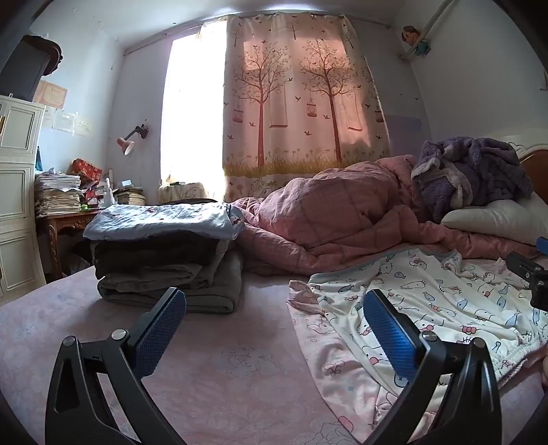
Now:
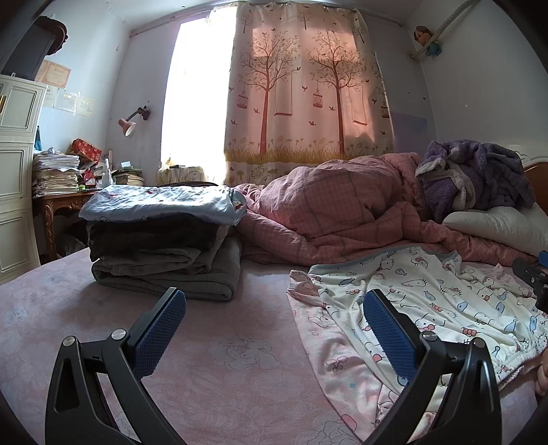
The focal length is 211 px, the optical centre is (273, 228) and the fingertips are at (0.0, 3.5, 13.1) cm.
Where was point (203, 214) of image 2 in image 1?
[203, 230]
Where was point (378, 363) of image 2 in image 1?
[375, 366]
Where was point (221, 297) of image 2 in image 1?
[224, 310]
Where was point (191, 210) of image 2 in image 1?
[191, 227]
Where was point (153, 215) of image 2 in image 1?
[155, 233]
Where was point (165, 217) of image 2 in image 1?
[166, 235]
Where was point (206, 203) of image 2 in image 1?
[204, 220]
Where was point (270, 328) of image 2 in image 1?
[271, 337]
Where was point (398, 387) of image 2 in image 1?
[396, 389]
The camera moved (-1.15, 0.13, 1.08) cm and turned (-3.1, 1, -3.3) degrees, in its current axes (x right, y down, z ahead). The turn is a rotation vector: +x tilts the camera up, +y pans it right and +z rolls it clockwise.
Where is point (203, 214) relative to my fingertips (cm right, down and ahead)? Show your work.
In image 1: (203, 230)
Lens distortion: small
With the camera's turn undone = (203, 230) rotated by (3.1, -1, 3.3) degrees = (199, 214)
Shift in x = 199 - 203 = -4 px, too small to triangulate
Depth: about 31.1 cm
Right of the camera: about -10.6 cm
Down from the camera: about -2.2 cm
Offset = (right, down, depth) - fingertips = (-10.6, -2.2, 31.1) - (0.0, 3.5, 13.1) = (-10.6, -5.7, 18.0) cm
Between the fingers? no
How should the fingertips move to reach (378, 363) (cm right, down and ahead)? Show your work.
In image 1: (375, 366)
Lens distortion: too large to triangulate
Depth: about 14.6 cm
Right of the camera: about 9.7 cm
Down from the camera: about 12.4 cm
Offset = (right, down, depth) - fingertips = (9.7, 12.4, 14.6) - (0.0, 3.5, 13.1) = (9.7, 8.9, 1.5) cm
Between the fingers? no
